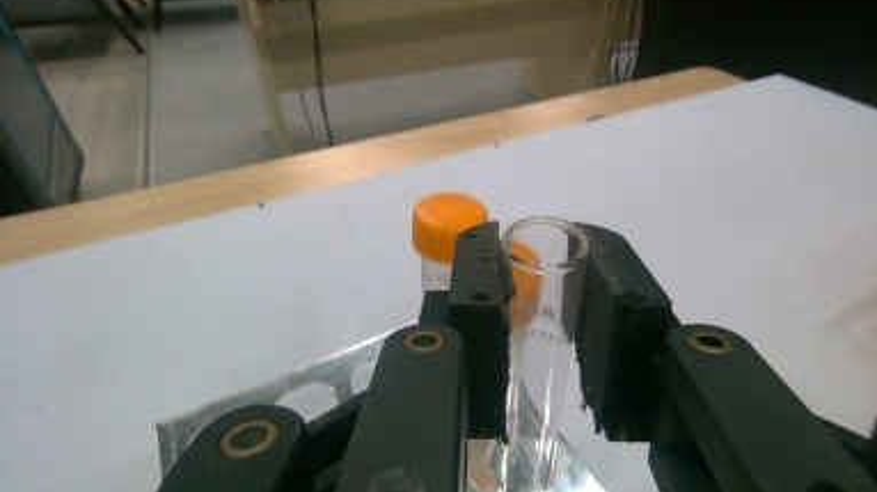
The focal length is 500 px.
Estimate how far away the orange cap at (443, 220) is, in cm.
14.5
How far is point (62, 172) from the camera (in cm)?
144.3
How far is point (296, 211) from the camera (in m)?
0.359
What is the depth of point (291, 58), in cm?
139.8
